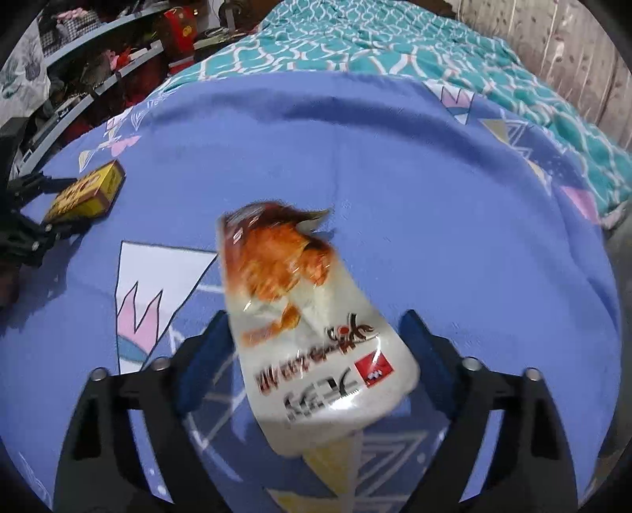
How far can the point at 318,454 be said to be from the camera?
8.4 centimetres

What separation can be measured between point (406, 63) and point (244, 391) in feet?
1.828

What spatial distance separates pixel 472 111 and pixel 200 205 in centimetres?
30.9

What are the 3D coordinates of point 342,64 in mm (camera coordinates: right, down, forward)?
(50, -352, 349)

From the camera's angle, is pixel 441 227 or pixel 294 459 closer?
pixel 294 459

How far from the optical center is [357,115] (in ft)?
0.674

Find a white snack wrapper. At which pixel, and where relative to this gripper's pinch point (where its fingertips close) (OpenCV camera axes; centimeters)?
[311,327], offset (-0.3, -0.6, -3.2)

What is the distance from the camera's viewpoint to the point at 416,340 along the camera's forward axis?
0.094m

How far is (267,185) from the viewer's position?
0.553ft

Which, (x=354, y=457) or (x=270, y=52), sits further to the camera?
(x=270, y=52)

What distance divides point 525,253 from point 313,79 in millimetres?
295

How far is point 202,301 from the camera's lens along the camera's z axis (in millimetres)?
125

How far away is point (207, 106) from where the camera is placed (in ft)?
0.781

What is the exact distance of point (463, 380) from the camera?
6.0 centimetres

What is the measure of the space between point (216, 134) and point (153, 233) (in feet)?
0.407

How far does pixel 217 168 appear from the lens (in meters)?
0.182

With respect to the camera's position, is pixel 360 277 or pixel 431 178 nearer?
pixel 360 277

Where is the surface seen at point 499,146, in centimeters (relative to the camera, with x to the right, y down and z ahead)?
(19.5, -11.5, 18.5)
